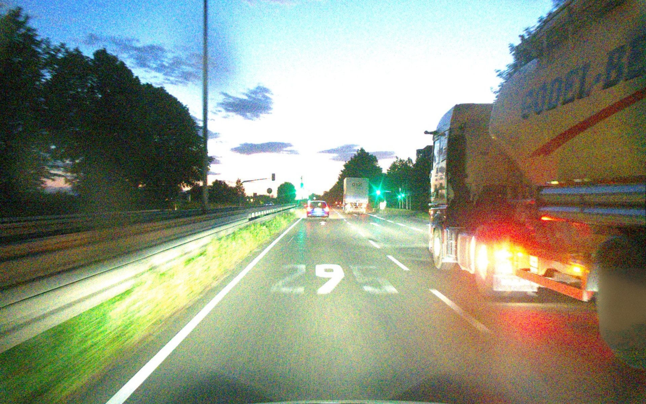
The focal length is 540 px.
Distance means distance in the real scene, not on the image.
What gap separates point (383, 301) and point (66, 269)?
481cm

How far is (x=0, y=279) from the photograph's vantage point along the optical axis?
3.86 m

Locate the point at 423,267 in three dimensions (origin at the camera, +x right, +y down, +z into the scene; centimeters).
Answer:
(225, 155, 1289)

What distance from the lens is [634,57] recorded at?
4.89m

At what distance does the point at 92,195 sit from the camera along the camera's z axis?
134ft

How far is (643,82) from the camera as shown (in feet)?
15.3

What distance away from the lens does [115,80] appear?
46333 millimetres

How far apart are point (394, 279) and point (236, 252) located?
4.79m

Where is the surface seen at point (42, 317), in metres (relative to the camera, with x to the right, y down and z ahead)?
(-2.44, 0.97, 4.64)

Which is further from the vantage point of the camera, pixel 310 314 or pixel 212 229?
pixel 212 229

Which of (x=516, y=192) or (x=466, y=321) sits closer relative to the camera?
(x=466, y=321)

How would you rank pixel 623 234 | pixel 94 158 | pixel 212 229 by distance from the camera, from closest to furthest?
pixel 623 234 → pixel 212 229 → pixel 94 158

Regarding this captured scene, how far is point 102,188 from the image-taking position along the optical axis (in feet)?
149

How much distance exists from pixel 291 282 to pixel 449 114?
5283mm

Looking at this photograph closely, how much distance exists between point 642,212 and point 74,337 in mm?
5299

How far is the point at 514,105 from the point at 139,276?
5658 millimetres

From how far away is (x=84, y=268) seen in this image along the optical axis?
17.8 ft

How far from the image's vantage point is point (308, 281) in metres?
10.3

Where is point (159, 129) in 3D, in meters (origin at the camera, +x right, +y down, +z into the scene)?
(-16.55, -6.47, 53.21)

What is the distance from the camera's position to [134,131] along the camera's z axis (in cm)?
4422

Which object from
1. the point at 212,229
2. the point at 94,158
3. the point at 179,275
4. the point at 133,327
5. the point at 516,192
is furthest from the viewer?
the point at 94,158

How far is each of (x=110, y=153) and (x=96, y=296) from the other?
139 ft

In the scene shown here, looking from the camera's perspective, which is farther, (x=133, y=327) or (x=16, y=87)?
(x=16, y=87)
